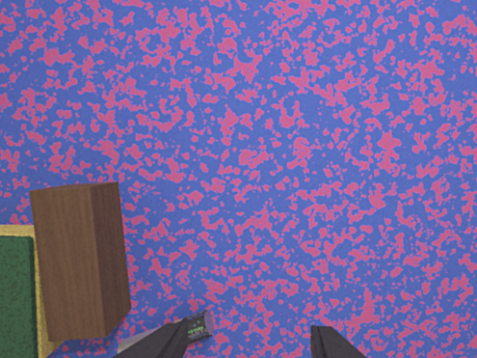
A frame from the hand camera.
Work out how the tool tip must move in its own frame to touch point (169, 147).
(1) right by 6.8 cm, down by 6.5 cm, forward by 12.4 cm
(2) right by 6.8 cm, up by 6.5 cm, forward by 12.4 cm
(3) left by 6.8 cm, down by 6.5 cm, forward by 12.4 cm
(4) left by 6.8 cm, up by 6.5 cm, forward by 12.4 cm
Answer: 4
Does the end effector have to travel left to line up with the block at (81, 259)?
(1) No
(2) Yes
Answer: 2
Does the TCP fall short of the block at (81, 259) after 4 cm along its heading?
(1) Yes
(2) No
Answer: 1
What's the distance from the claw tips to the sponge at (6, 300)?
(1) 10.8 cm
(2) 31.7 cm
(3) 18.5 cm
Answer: 3
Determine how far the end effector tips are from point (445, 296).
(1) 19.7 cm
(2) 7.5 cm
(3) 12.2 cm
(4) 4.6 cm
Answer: 1
